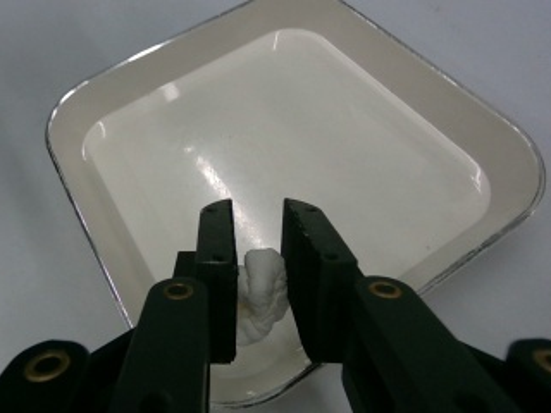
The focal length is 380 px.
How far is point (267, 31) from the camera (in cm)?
19.5
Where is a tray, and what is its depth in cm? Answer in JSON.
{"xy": [283, 105], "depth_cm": 17.1}
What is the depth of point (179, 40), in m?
0.178
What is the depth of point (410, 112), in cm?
16.0
